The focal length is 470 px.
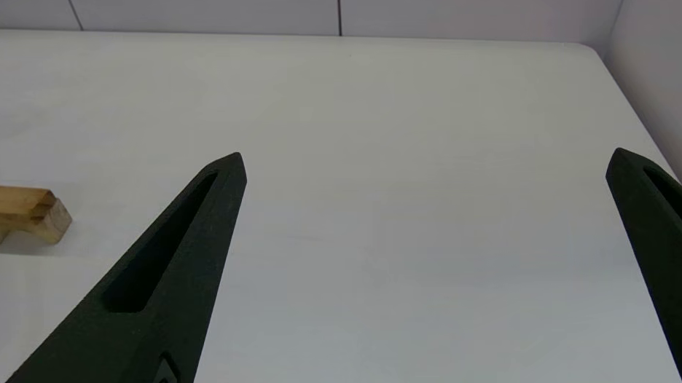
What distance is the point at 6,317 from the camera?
364 mm

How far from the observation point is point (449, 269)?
372mm

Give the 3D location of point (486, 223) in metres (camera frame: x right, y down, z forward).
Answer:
(0.129, 0.029, 0.406)

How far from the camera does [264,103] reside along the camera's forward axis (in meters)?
0.57

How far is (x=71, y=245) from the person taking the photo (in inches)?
16.25

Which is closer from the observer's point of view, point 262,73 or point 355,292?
point 355,292

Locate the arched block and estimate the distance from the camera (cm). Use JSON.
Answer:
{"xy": [19, 226], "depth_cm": 39.7}

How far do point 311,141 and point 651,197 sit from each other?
1.402ft

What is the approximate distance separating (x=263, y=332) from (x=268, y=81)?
0.36 meters

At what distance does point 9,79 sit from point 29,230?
0.34 meters

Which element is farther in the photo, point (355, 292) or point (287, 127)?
point (287, 127)

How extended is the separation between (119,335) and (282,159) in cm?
41.7

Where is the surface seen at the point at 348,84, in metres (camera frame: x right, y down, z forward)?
(0.011, -0.136, 0.595)

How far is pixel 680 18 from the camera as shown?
1.544 feet

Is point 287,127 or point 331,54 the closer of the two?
point 287,127

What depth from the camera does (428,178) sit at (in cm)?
45.4

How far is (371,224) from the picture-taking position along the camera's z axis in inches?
16.26

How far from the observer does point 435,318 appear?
1.117ft
